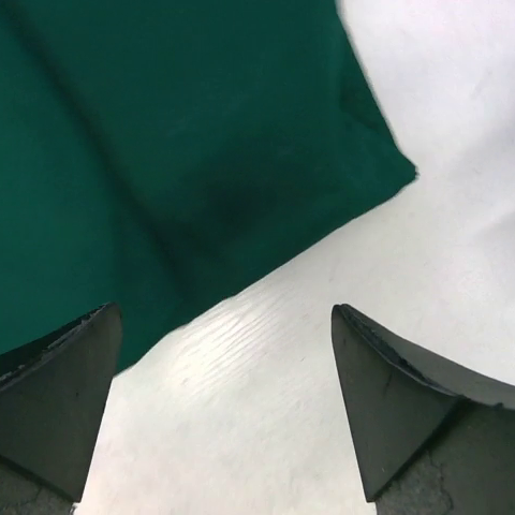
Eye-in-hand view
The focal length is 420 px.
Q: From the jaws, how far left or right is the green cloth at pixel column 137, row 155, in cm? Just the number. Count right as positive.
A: -6.0
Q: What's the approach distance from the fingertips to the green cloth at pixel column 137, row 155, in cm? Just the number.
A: 13.1
